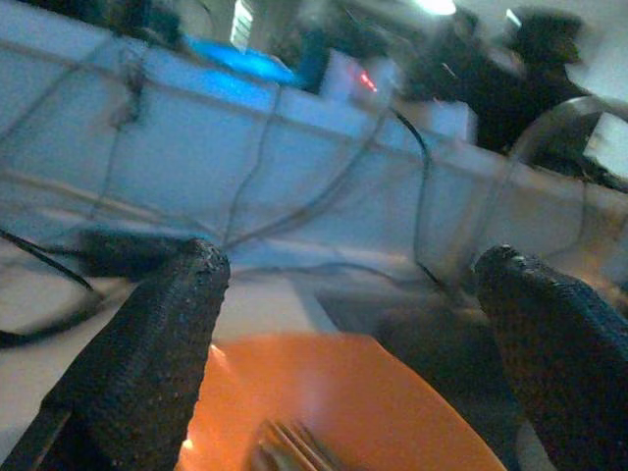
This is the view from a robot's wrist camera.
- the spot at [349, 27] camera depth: 52.1 centimeters
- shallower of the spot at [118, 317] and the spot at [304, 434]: the spot at [118, 317]
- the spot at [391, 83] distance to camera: 50.9 centimeters
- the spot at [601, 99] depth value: 52.7 centimeters
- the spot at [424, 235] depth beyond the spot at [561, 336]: 55.5 centimeters
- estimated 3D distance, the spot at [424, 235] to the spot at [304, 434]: 40.8 centimeters
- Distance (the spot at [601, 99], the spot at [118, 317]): 65.4 centimeters
